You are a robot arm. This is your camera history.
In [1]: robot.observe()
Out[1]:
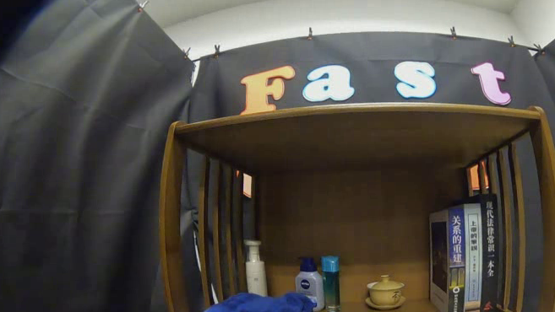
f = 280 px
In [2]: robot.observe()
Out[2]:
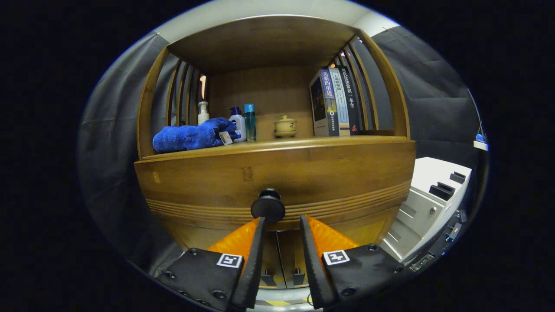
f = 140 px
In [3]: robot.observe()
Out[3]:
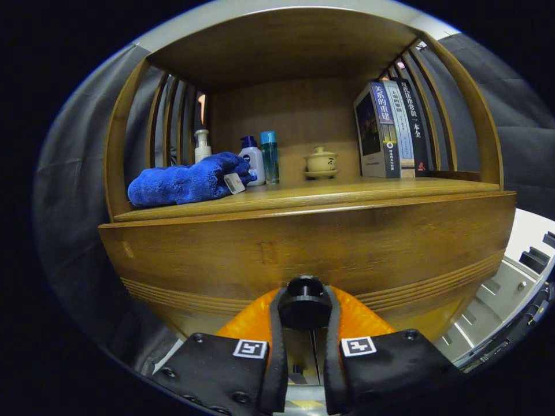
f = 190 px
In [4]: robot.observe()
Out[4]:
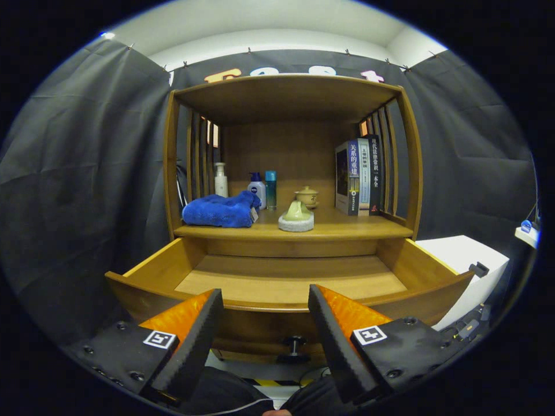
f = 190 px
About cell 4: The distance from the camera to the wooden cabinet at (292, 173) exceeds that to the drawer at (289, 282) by 13.0 inches.
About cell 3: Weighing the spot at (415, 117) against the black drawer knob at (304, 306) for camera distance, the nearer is the black drawer knob at (304, 306).
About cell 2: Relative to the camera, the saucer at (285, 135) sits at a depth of 18.5 inches.
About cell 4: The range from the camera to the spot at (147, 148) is 35.6 inches.
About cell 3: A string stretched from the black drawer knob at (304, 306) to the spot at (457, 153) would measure 14.1 inches.
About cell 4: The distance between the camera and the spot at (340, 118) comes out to 23.6 inches.
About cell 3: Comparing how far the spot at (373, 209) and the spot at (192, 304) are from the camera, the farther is the spot at (192, 304).
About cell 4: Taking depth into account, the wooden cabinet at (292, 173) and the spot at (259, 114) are 10.9 inches apart.
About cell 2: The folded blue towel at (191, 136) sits 8.9 inches from the camera.
